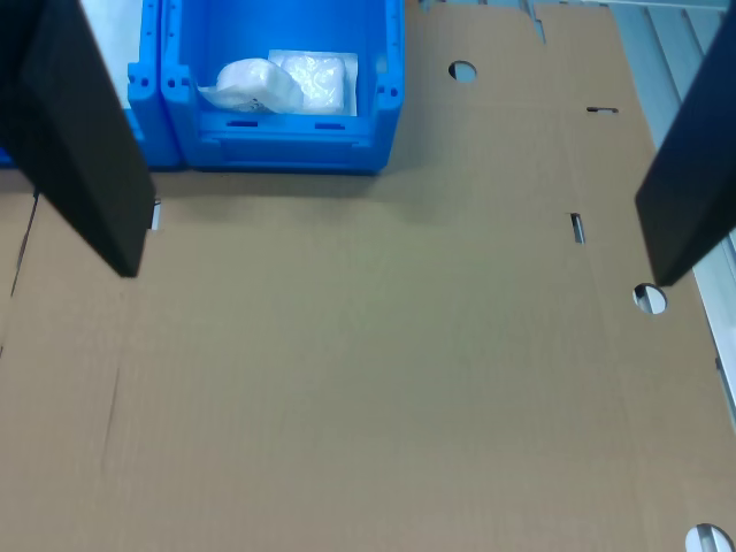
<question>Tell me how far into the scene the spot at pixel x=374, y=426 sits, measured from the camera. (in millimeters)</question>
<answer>448mm</answer>
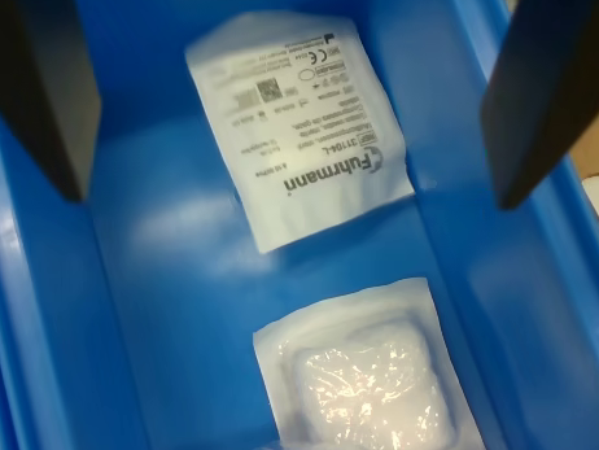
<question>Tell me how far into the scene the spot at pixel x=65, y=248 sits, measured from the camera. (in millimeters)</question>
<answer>250mm</answer>
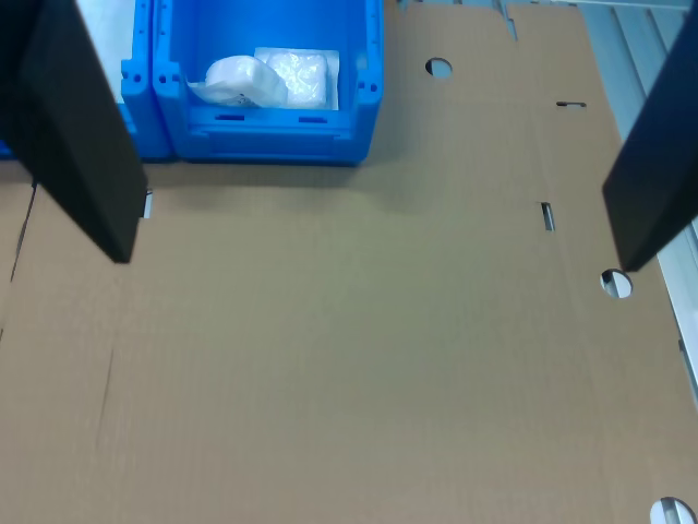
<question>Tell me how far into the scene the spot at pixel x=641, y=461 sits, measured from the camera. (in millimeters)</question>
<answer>448mm</answer>
